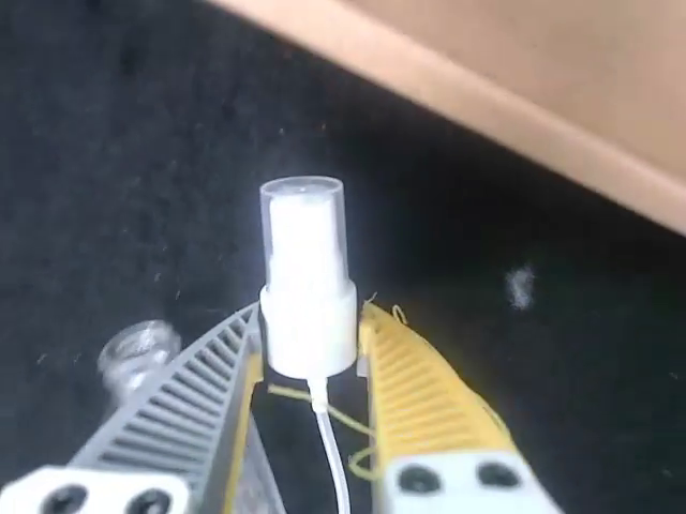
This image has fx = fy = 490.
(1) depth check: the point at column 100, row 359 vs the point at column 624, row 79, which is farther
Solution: The point at column 100, row 359
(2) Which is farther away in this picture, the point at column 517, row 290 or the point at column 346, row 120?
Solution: The point at column 517, row 290
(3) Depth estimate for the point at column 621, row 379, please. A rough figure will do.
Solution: 6 in
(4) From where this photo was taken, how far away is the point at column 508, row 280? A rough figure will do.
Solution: 6 in
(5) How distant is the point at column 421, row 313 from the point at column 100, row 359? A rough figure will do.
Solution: 4 in
